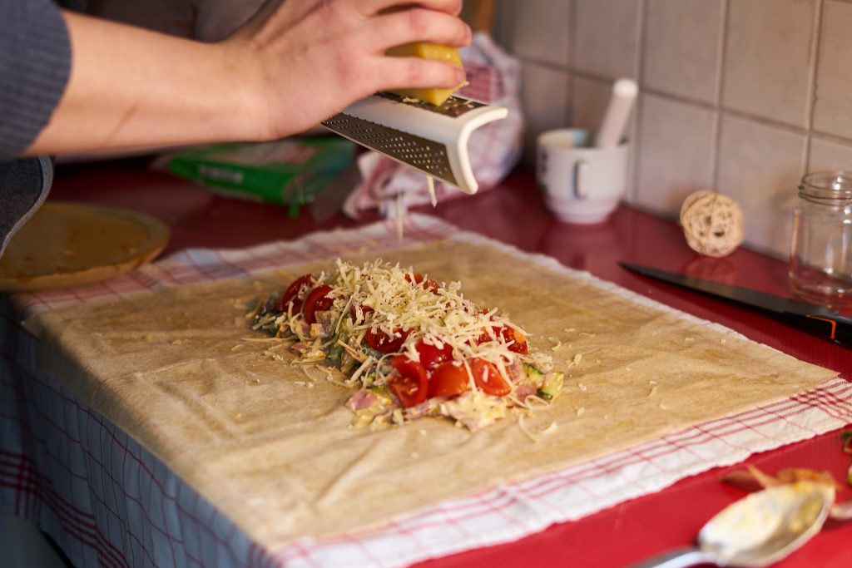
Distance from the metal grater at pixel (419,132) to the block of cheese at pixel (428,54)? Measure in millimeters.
56
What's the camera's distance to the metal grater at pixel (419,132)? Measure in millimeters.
1148
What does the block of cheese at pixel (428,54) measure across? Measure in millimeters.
55
